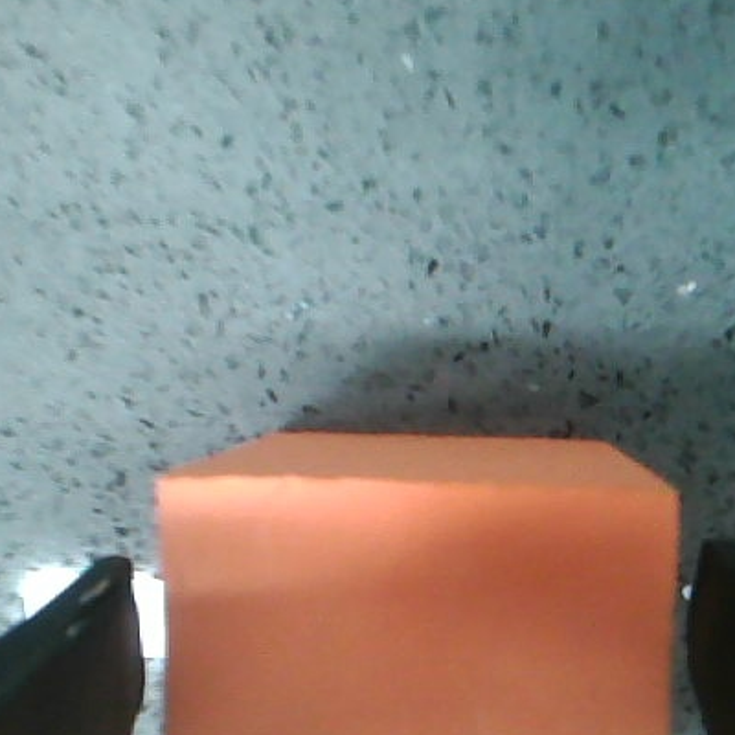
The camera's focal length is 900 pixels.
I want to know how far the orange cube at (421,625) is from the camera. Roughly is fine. roughly 10 cm
